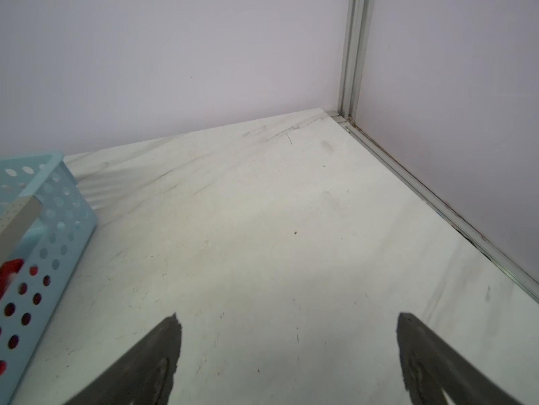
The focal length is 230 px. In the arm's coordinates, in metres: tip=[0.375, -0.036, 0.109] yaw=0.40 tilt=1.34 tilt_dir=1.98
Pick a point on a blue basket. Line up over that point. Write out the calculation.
Blue basket: pixel (51, 246)
Going straight down, the gripper lands at: (291, 391)
Offset right in the picture ≈ -0.205 m
Offset up in the picture ≈ 0.082 m
Picture right, in the arm's axes = (cos(yaw), sin(yaw)) = (cos(0.40), sin(0.40)) = (0.921, 0.389)
Picture up, in the arm's axes = (-sin(yaw), cos(yaw)) = (-0.389, 0.921)
Move = offset right × picture right + offset up × picture up = -0.205 × (0.921, 0.389) + 0.082 × (-0.389, 0.921) = (-0.221, -0.004) m
Target = tip + move = (0.375, -0.036) + (-0.221, -0.004) = (0.154, -0.040) m
Length of the move = √((-0.221)² + (-0.004)²) = 0.221 m
Lined up before the move (within 0.02 m)? 0.221 ≥ 0.02, so no
